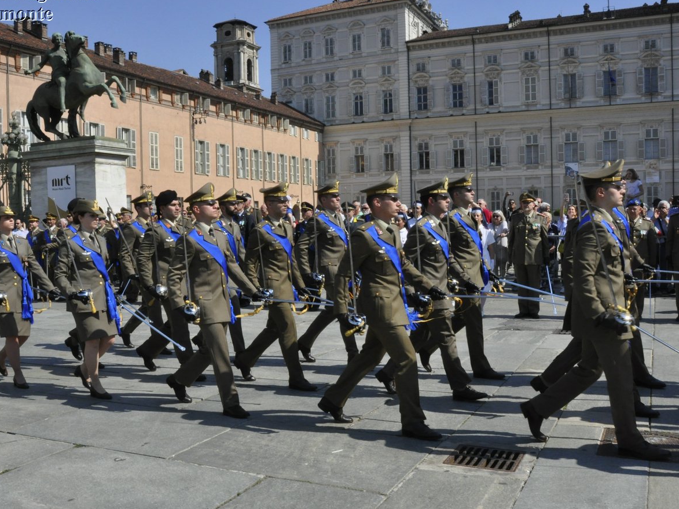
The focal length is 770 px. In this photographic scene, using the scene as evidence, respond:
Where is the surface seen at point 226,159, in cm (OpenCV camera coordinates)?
(-718, -598, 4847)

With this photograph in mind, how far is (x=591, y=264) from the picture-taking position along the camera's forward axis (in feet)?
17.6

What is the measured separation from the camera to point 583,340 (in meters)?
5.54

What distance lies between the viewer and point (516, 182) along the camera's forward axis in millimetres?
58202

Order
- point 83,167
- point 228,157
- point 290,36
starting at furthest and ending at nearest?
point 290,36 → point 228,157 → point 83,167

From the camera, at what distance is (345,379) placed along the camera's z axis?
6.24 meters

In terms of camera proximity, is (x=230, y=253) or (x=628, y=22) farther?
(x=628, y=22)

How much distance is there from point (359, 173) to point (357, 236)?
2227 inches

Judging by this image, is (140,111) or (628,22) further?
(628,22)

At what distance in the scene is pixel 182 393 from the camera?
7.12 metres

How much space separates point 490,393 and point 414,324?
102 cm

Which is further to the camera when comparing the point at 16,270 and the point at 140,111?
the point at 140,111

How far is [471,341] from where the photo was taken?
803 cm

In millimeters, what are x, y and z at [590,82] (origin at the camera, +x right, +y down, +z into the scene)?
(18223, -12519, 56698)

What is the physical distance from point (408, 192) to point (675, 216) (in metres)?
47.5

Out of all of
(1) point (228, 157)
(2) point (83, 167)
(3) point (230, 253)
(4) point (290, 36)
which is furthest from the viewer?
(4) point (290, 36)

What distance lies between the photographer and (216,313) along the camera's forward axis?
6692mm

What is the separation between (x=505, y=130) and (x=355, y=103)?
12.2 meters

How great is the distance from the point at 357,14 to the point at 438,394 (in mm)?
58098

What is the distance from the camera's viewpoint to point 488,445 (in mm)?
5673

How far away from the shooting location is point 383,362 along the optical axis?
9.05 metres

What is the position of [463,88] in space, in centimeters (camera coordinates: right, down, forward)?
(955, -1273, 5958)

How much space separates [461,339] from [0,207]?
6.06 metres
